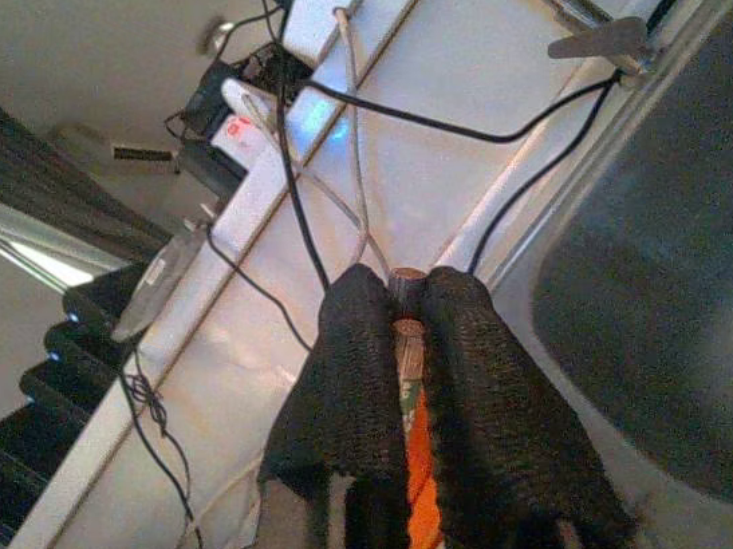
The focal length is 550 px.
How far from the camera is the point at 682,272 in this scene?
41.4cm

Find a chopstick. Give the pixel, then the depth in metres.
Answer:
(405, 288), 0.100 metres

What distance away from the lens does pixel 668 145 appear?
406mm

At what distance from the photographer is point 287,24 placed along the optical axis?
46.6 centimetres

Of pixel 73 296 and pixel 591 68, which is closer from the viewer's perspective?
pixel 591 68

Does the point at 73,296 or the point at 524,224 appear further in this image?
the point at 73,296

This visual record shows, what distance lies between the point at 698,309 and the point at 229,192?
44.3 cm

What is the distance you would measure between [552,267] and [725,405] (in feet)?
0.481

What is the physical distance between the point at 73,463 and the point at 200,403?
16.0 centimetres

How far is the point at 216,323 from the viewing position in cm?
55.5

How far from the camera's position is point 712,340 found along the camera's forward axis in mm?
403

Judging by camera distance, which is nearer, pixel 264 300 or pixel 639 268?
pixel 639 268

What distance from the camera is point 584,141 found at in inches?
18.87

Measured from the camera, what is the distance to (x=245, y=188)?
20.05 inches

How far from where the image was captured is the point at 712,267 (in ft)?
1.361

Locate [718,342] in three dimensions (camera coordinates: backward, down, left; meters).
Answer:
(-0.402, 0.050, -0.260)

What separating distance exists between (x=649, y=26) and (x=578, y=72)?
71 millimetres

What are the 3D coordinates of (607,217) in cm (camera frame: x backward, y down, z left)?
(-41.5, -4.4, -18.5)
